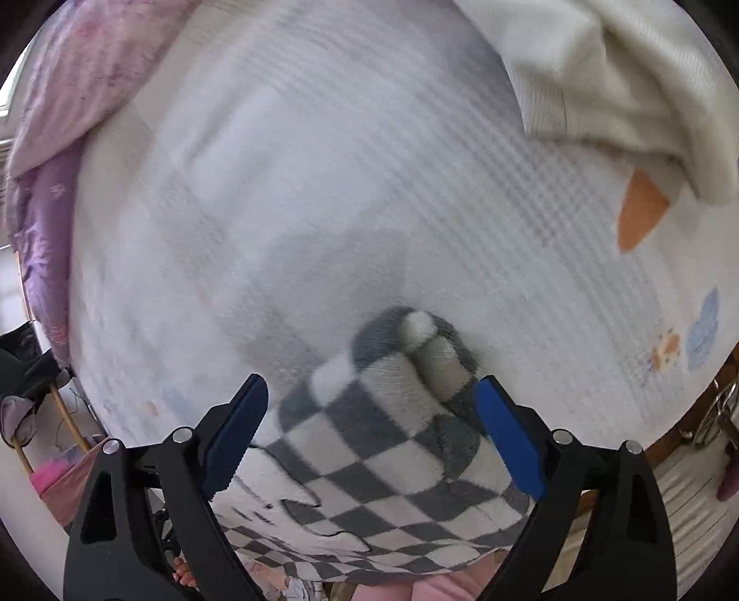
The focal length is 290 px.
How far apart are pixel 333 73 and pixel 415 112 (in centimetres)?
7.5

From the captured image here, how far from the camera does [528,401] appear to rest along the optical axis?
0.208 metres

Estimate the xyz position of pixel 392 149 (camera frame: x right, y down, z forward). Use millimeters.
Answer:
(16, -104, 177)

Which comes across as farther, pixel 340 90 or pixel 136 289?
pixel 136 289

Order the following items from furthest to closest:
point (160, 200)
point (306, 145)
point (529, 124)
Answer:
1. point (160, 200)
2. point (306, 145)
3. point (529, 124)

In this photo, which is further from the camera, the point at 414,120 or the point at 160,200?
the point at 160,200

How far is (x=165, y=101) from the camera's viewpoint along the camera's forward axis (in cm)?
22.7

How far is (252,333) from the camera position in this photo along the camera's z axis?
25.7 cm

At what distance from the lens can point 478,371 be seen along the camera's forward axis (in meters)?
0.211

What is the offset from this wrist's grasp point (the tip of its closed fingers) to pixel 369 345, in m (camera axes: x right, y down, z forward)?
(-0.001, -0.002, 0.094)

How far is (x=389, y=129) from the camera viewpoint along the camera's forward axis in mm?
173

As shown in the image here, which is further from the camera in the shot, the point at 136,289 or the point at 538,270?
the point at 136,289

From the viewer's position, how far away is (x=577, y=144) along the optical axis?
5.60 inches

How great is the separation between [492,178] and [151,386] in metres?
0.554

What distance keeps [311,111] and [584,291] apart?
247 mm

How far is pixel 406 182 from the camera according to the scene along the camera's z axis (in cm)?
18.5

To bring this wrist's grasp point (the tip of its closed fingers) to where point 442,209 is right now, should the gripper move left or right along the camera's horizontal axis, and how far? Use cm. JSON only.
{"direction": "right", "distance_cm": 4.9}

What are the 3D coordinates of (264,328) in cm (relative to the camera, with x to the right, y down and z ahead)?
(-9.5, 2.5, 25.1)

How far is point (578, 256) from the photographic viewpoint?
167mm

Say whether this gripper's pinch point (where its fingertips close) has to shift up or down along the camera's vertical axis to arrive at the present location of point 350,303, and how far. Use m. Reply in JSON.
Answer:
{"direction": "up", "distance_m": 0.035}

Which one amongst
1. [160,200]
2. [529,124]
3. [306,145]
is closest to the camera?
[529,124]

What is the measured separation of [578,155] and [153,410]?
0.694 meters

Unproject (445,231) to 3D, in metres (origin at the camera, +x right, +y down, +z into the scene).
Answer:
(0.053, -0.049, 0.192)

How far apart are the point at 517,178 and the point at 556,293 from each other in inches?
3.46

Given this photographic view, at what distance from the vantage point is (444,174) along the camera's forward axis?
179mm

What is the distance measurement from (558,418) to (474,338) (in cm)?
12.1

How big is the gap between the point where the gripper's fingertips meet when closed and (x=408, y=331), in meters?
0.085
